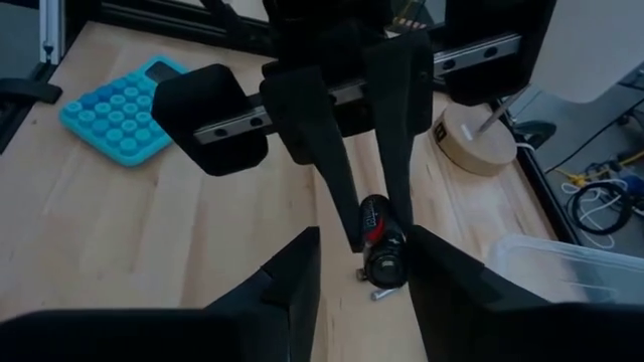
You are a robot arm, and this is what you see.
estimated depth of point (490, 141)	54.2 centimetres.
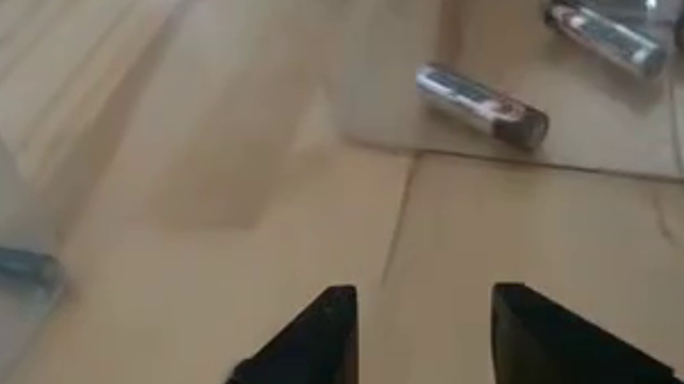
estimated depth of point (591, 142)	24.7 centimetres.
